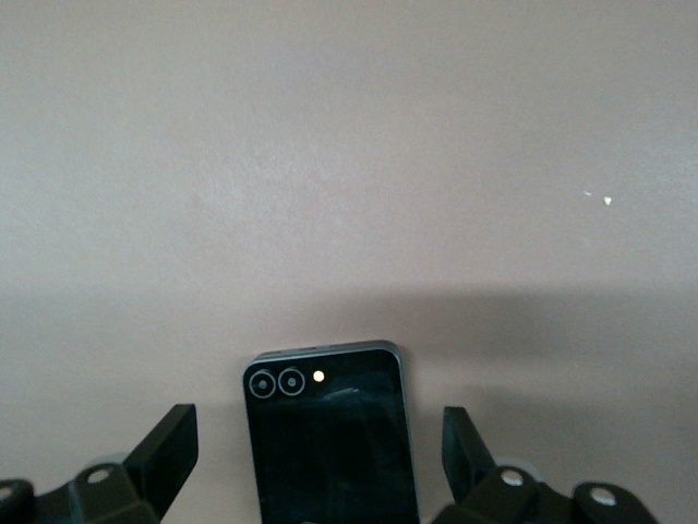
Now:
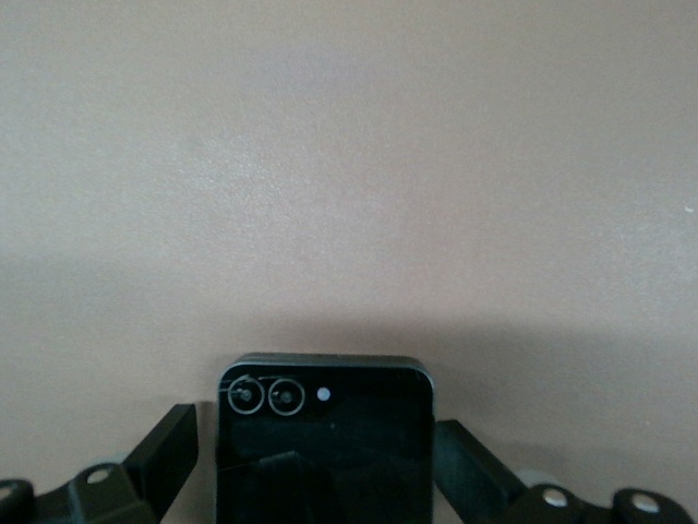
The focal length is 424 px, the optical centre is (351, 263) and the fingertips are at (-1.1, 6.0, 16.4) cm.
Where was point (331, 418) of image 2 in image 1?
[327, 393]
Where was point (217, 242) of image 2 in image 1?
[229, 246]
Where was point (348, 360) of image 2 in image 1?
[334, 349]
